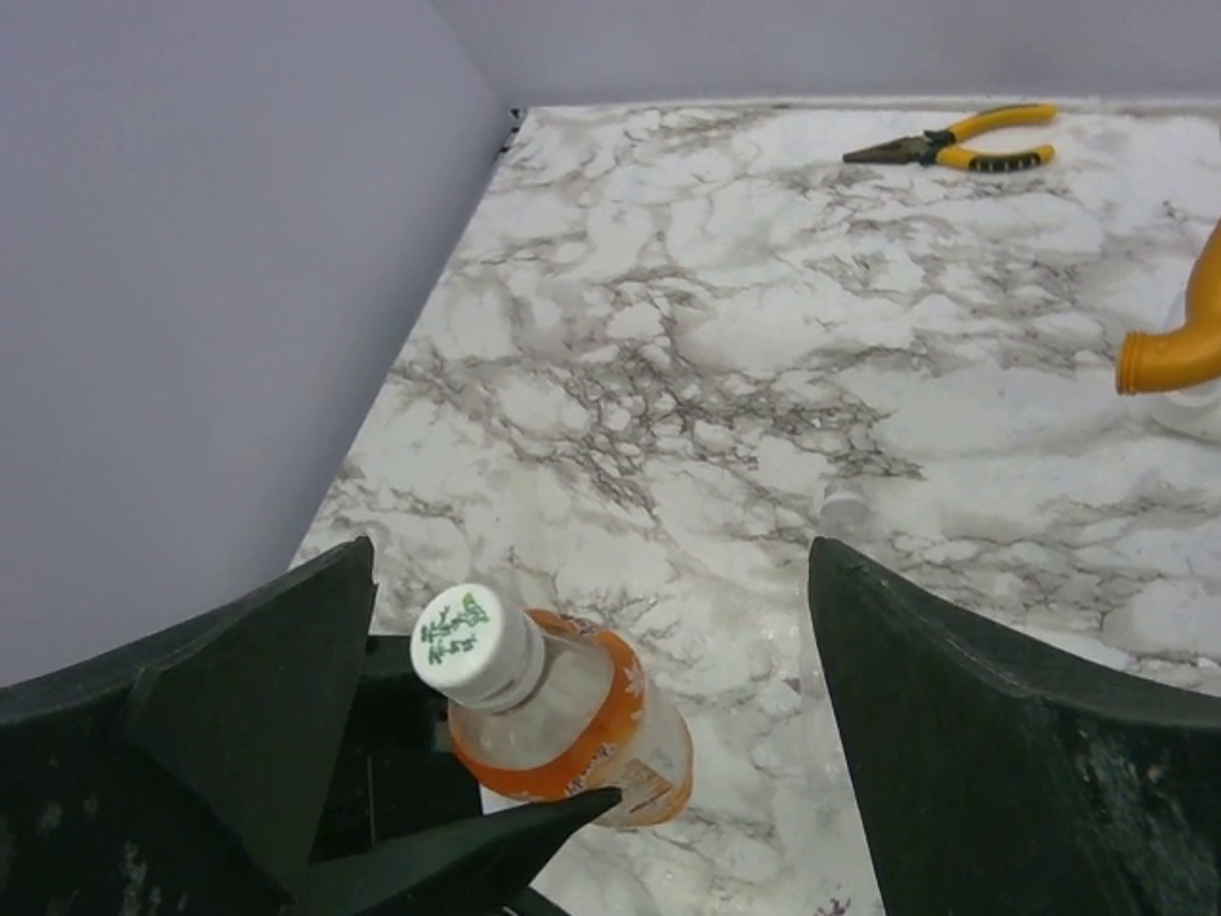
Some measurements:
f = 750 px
The estimated width of the whitish round plastic cap at 477,649 is 4 cm.
